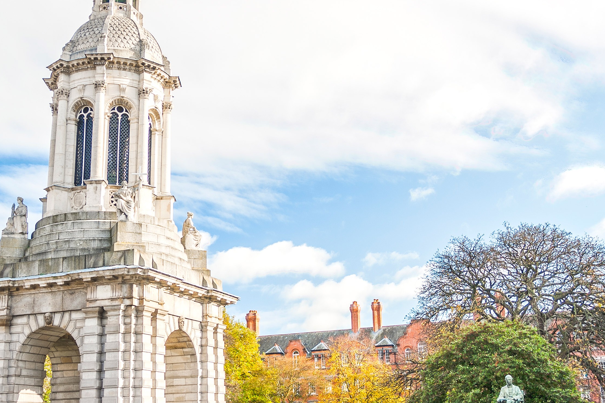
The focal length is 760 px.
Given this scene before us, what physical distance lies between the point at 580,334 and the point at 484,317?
5630mm

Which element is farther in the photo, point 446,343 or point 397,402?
point 397,402

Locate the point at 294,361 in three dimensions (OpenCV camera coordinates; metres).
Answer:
(-0.79, 15.67, 74.36)

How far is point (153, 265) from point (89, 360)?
394 cm

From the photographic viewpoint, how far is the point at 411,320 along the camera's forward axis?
45.5m

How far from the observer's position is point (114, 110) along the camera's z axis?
106 ft

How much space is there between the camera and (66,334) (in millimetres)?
30123

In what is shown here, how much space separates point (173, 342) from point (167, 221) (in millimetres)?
4921

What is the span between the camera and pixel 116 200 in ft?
95.9

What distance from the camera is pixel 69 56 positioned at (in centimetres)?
3246

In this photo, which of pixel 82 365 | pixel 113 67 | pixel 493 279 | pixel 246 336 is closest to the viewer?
pixel 82 365

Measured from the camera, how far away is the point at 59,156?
3158cm

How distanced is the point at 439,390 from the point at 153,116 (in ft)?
61.6

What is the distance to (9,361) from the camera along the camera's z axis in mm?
28335

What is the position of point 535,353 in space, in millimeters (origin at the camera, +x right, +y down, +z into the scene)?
(10617, 6938, 34153)

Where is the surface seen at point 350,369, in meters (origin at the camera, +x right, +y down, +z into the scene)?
(4.45, 15.39, 69.48)

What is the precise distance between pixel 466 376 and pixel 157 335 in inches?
585

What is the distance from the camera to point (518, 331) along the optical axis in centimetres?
3505

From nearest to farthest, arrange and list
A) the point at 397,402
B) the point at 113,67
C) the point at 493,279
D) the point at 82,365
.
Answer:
the point at 82,365, the point at 113,67, the point at 493,279, the point at 397,402

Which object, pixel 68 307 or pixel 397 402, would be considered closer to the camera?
pixel 68 307

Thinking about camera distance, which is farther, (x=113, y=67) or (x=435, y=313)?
(x=435, y=313)

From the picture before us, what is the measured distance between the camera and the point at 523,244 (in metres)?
42.5

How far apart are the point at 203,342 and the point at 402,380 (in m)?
17.4
